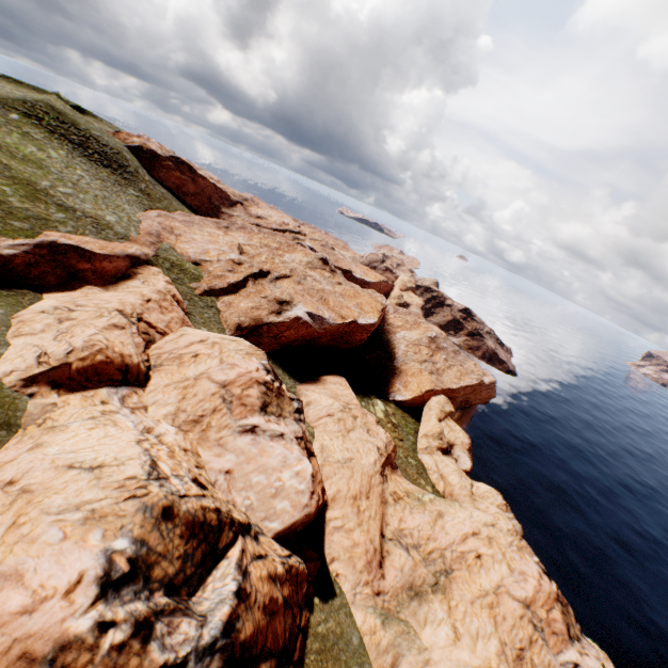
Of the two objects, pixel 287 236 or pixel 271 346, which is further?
pixel 287 236

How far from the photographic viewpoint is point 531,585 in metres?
24.2

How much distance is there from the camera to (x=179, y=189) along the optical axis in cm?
6823

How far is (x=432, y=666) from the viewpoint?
18248 millimetres

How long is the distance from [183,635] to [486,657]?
803 inches

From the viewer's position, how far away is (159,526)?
11.7 m

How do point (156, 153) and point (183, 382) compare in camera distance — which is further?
point (156, 153)

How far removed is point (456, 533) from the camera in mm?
26573

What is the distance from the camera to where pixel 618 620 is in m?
36.7

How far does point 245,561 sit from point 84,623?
5945 mm

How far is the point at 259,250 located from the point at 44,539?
185 feet

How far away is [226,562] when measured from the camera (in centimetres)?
1328

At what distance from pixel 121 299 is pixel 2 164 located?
22.6m

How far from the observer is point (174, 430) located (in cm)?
2065

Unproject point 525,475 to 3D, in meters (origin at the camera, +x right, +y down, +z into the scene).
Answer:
(29.62, 21.85, 53.19)

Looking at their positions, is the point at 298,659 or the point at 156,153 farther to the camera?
the point at 156,153

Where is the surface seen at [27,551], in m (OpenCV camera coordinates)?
(-8.96, 6.33, 9.95)

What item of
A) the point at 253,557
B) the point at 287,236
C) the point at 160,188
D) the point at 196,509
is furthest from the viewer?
the point at 287,236

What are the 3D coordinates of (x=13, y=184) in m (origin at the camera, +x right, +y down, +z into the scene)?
(-30.85, -14.44, 32.54)

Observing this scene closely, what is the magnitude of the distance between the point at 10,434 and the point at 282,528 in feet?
46.9

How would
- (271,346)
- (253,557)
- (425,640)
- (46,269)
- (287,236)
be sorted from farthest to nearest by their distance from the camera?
(287,236) → (271,346) → (46,269) → (425,640) → (253,557)

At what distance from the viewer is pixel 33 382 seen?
1827cm

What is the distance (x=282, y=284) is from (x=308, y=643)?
1558 inches
